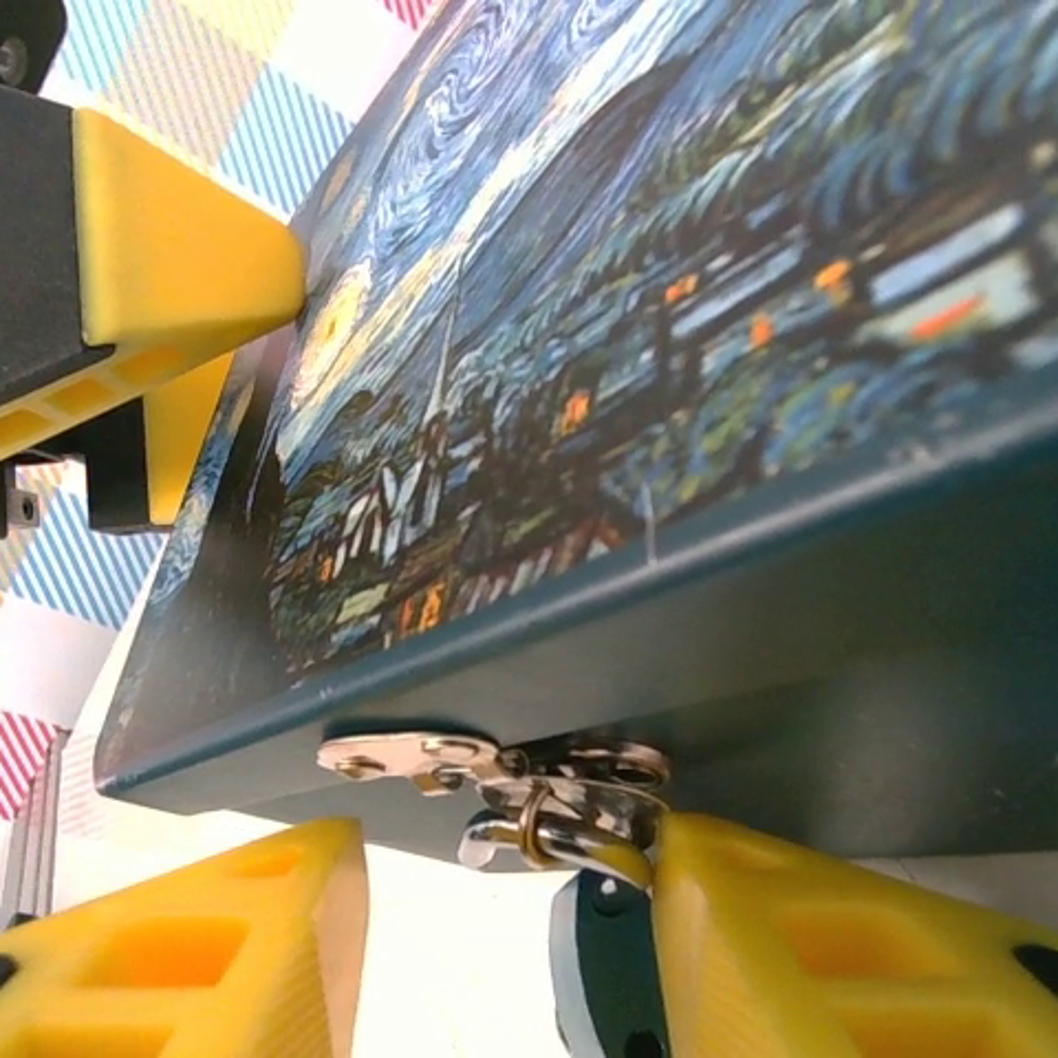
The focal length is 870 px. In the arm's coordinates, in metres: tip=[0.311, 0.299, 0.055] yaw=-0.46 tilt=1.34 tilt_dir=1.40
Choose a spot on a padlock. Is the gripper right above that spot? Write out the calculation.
Padlock: at (596, 997)
Where the gripper would land: (506, 858)
Error right in the image: about -0.007 m, after correcting for the viewing angle (in raw pixels, the point is right of the landing spot)
Error up in the image: about -0.009 m
Image right, in the arm's axes = (cos(yaw), sin(yaw)) = (cos(-0.46), sin(-0.46)) = (0.896, -0.444)
Image up, in the arm's axes = (-sin(yaw), cos(yaw)) = (0.444, 0.896)
Move = error right * image right + error up * image up = -0.007 * (0.896, -0.444) + (-0.009) * (0.444, 0.896) = (-0.010, -0.005) m
New position = tip + move = (0.311, 0.299) + (-0.010, -0.005) = (0.301, 0.294) m
Length of the move = sqrt((-0.010)^2 + (-0.005)^2) = 0.011 m
Lined up (within 0.02 m)? 0.011 < 0.02, so yes
